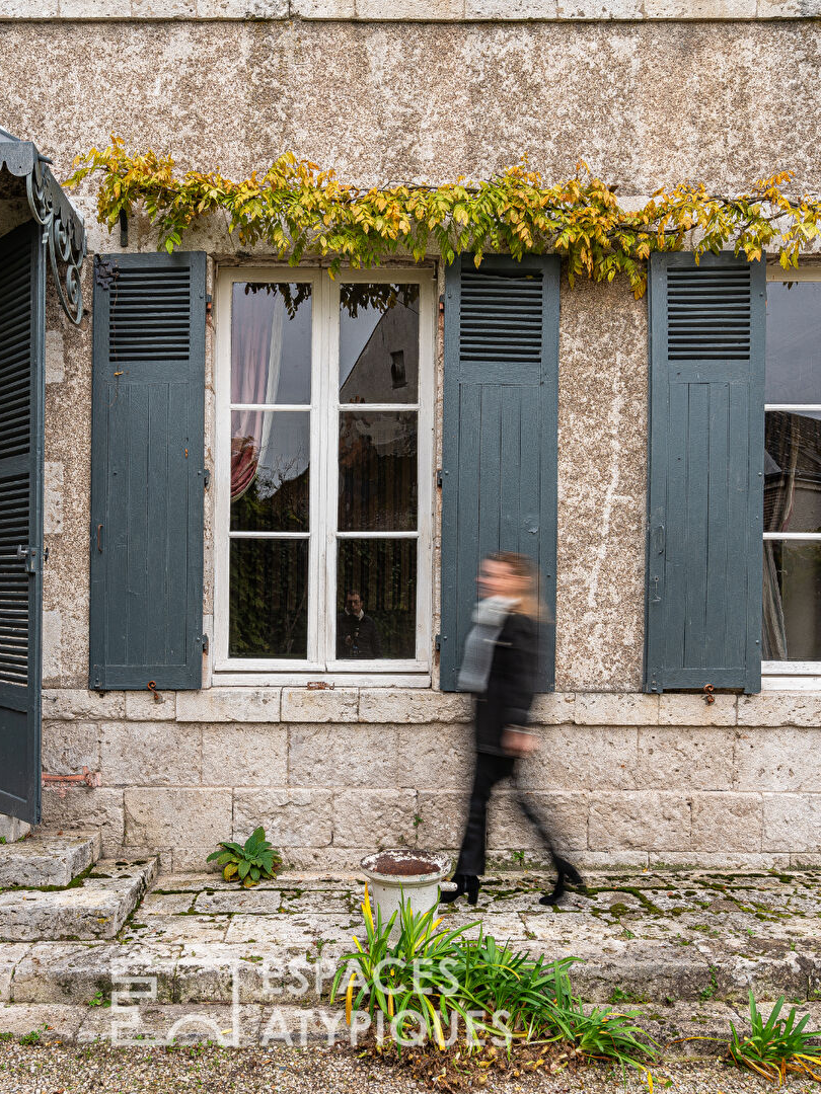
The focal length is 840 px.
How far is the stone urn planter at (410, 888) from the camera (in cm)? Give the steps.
Endpoints: (361, 864), (449, 864)
Actual size ~ 33.1 cm
Size in the image = 449 - 361 = 88 px
Depth = focal length * actual size / size in the image = 840 * 33.1 / 88 = 316.0 cm
